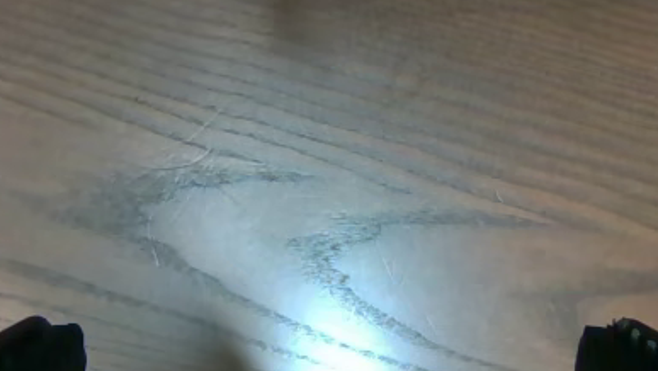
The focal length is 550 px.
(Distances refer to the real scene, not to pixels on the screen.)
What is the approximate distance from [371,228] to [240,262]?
60 millimetres

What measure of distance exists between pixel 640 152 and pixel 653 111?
0.018 meters

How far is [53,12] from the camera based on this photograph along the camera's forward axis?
0.216 meters

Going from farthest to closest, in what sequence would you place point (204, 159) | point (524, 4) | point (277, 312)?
point (277, 312)
point (204, 159)
point (524, 4)

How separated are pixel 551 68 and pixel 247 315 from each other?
17.0 cm

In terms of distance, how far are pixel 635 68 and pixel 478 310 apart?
4.83 inches

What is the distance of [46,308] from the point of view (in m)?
0.258

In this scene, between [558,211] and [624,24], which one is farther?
[558,211]

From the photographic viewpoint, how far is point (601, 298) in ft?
0.823

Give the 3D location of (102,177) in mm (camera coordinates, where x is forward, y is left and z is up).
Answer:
(237, 97, 4)

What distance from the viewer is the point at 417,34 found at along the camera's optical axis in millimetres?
216

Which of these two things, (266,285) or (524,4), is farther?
(266,285)

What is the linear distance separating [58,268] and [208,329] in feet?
0.239

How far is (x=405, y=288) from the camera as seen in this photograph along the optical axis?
0.251 meters

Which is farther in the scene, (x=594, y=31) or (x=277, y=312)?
(x=277, y=312)

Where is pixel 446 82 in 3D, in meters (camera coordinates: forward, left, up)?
(0.222, -0.048, 0.042)

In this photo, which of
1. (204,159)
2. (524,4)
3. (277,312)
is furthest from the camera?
(277,312)

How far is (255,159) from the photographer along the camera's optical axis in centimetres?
23.3

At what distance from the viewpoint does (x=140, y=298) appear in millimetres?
255

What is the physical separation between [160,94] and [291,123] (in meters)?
0.055

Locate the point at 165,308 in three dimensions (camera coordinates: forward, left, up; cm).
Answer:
(25.6, 7.5, -5.6)

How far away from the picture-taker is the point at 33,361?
3.15 inches

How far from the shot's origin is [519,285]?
249 mm
